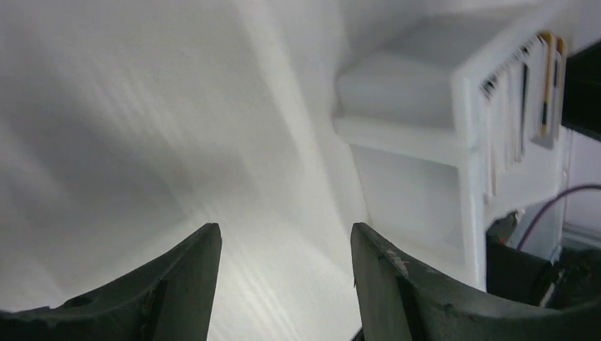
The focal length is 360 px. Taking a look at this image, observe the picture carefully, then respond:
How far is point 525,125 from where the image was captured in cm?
18.0

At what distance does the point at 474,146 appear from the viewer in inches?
5.93

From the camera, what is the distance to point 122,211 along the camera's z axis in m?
0.14

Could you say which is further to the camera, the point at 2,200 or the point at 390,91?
the point at 390,91

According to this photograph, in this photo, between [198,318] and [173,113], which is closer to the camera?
[198,318]

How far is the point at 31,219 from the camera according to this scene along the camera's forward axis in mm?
116

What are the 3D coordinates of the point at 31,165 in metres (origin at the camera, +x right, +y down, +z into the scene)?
(-0.088, -0.002, 0.113)

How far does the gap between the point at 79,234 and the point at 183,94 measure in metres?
0.07

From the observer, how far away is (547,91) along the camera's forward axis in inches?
7.18

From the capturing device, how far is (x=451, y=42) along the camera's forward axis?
19.1cm

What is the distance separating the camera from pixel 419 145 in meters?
0.17

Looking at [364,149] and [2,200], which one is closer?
[2,200]

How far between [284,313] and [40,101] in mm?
163

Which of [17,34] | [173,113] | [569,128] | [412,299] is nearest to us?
[412,299]

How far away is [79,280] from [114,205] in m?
0.03

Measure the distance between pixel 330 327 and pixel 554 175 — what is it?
18.5cm

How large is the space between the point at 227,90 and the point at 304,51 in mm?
47

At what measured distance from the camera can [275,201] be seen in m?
0.19

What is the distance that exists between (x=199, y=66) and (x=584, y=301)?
1.069ft

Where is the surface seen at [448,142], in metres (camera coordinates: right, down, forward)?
(0.063, -0.012, 0.155)

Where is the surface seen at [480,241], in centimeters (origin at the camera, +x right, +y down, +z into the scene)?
(9.2, 3.6, 18.4)

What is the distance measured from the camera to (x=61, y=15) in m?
0.11

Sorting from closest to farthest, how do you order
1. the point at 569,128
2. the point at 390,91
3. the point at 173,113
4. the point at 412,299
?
the point at 412,299, the point at 173,113, the point at 390,91, the point at 569,128
